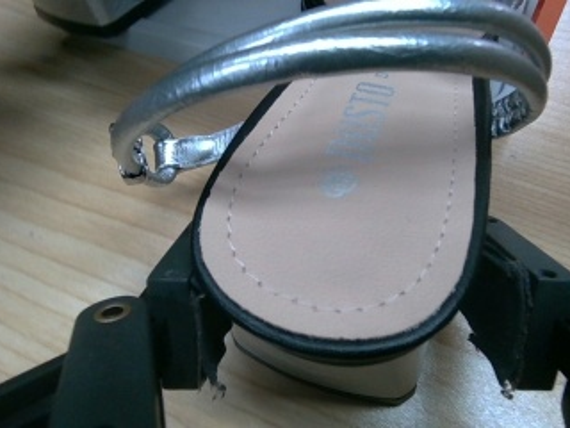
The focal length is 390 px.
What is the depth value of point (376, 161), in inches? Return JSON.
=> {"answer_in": 3}
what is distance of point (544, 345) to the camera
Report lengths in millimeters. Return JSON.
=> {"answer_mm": 62}
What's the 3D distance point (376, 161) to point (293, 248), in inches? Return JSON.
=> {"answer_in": 1}
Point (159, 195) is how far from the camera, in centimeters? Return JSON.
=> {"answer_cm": 14}
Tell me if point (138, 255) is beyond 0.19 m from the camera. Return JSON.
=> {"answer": false}
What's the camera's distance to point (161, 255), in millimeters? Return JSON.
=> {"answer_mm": 127}
